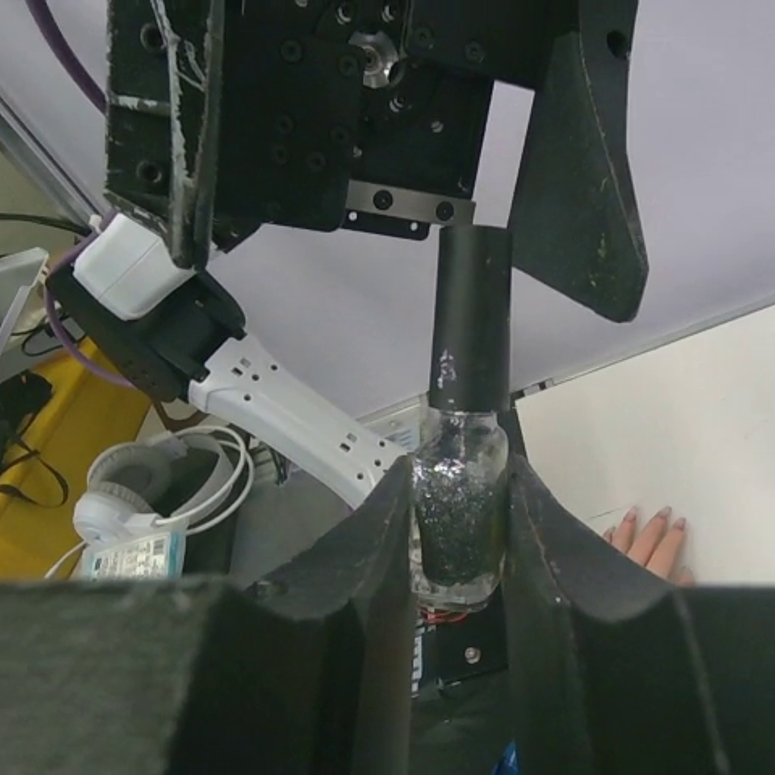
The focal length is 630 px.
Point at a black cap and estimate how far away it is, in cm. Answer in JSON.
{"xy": [475, 254], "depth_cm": 12.1}
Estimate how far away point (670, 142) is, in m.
0.687
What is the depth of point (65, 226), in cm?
67.3
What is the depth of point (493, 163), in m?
0.681
